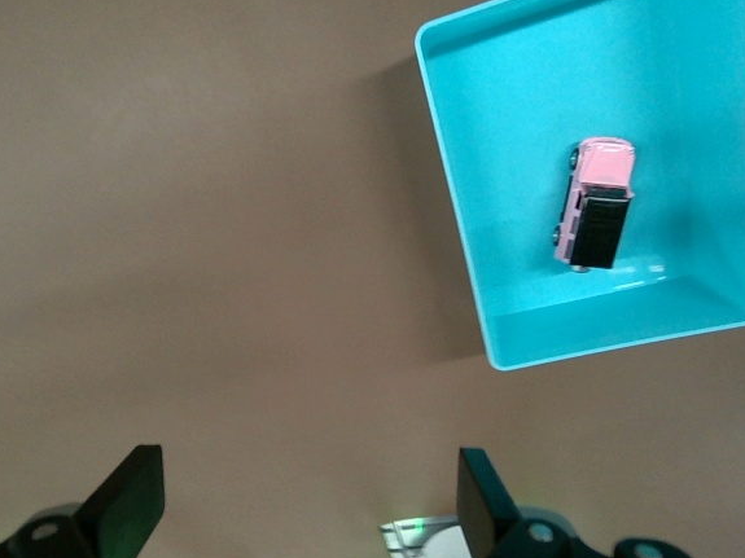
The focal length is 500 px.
1. If this photo were flipped left to right, which half would the pink jeep toy appear in, left or right?
A: left B: right
A: left
2. If you stood in front of the camera looking at it, would the pink jeep toy be on your right?
A: no B: yes
A: no
